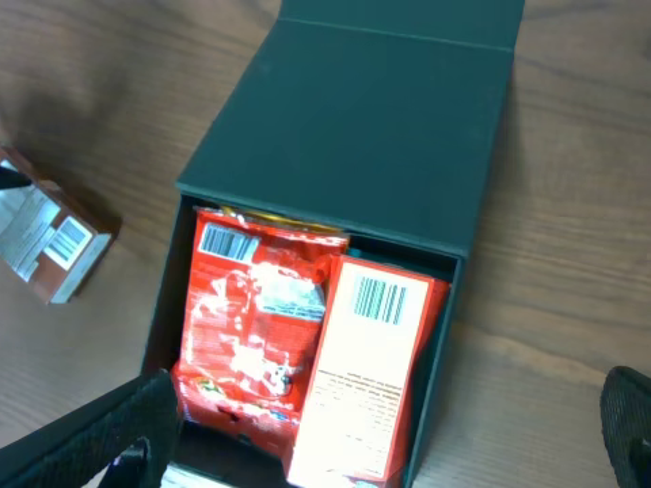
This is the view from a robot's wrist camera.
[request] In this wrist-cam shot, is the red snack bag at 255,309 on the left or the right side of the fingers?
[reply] left
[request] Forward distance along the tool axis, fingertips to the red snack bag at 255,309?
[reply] 18.2 cm
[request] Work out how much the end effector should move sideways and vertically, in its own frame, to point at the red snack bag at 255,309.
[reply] left by 8.8 cm and down by 9.6 cm
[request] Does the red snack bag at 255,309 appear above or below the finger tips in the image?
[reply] above
